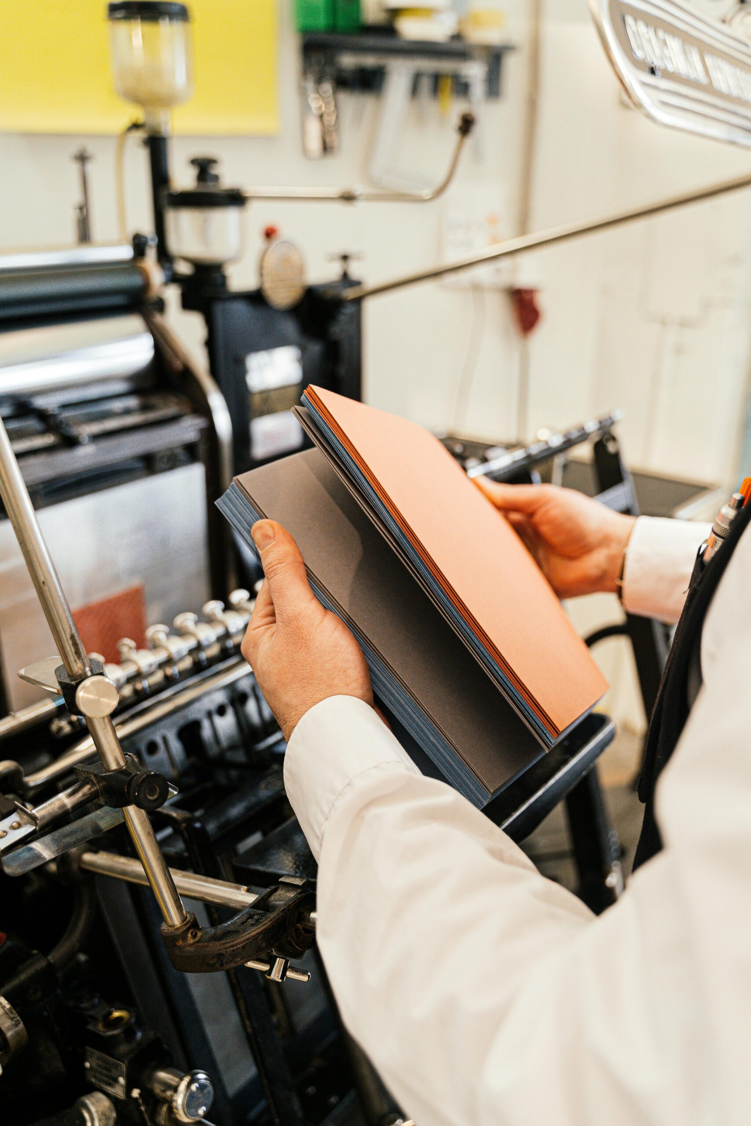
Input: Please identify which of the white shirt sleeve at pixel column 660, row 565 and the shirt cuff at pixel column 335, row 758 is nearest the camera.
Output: The shirt cuff
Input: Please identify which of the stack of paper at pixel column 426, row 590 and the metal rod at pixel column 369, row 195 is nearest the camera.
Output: The stack of paper
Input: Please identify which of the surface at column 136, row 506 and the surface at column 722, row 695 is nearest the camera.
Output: The surface at column 722, row 695
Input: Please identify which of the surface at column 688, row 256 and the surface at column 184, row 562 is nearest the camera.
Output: The surface at column 184, row 562
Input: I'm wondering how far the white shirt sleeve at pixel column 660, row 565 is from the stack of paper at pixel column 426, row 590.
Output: About 0.36 m
